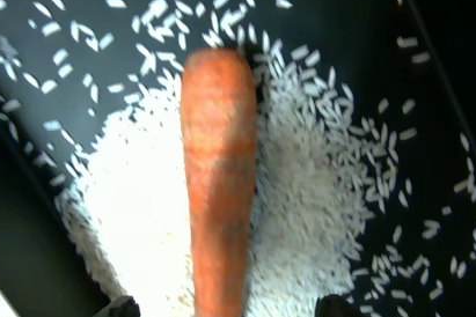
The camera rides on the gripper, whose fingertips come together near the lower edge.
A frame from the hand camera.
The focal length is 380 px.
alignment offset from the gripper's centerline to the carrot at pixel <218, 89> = left by 0.2 cm, then up by 4.5 cm
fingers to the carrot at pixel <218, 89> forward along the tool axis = 5.4 cm
